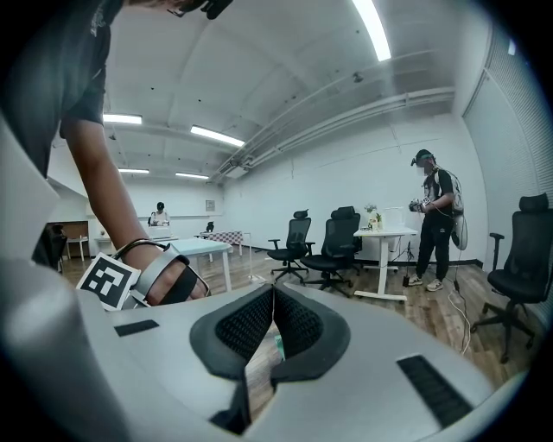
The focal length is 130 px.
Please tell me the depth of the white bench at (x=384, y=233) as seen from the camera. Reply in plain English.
0.97 metres.
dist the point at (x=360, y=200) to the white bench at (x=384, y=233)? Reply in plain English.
Roughly 1.49 metres.
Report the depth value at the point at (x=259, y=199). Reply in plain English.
It's roughly 4.27 metres from the lens.
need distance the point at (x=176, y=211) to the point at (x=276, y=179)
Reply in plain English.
I'd say 4.31 metres.
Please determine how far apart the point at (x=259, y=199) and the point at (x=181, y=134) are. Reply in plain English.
Estimated: 3.03 metres.
